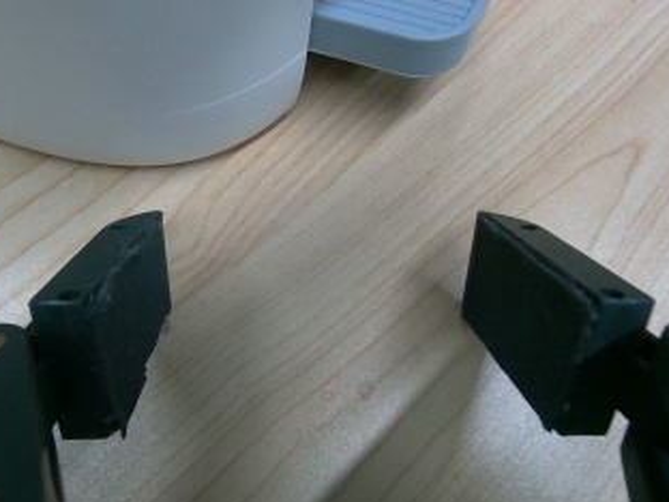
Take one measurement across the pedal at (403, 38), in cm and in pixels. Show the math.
True size ≈ 3.6 cm
Endpoints: (311, 38), (470, 38)
Size in pixels = 470 - 311 = 159 px
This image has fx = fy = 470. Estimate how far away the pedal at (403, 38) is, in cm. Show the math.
Depth = focal length × true size / size in pixels = 470 × 3.6 / 159 = 10.6 cm
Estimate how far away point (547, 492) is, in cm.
9.0
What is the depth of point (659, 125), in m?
0.132
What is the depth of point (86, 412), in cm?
7.0
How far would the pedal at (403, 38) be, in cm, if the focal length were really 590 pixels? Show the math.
Depth = focal length × true size / size in pixels = 590 × 3.6 / 159 = 13.4 cm
